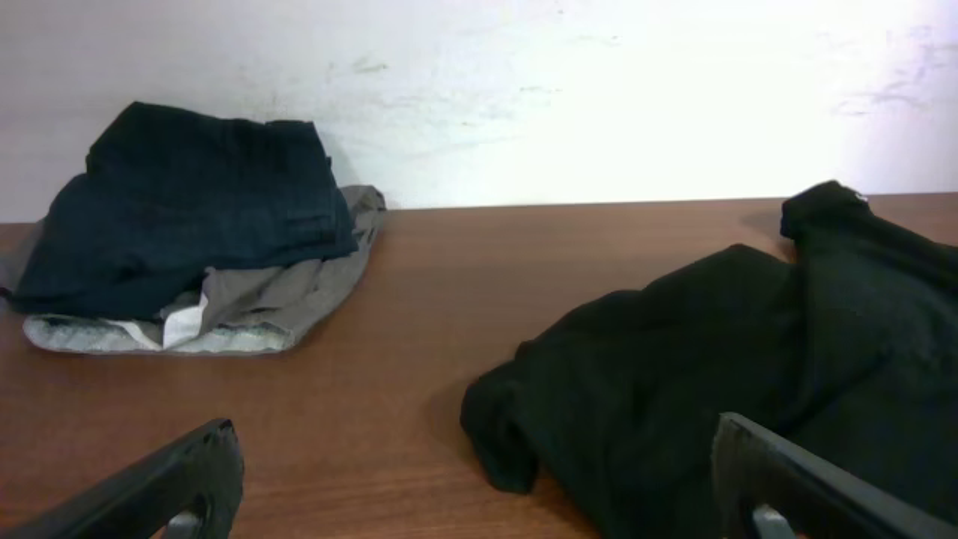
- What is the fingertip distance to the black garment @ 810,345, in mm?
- roughly 344 mm
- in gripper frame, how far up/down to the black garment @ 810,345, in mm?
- down by 127 mm
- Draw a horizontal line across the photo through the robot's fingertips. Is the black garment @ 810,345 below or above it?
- above
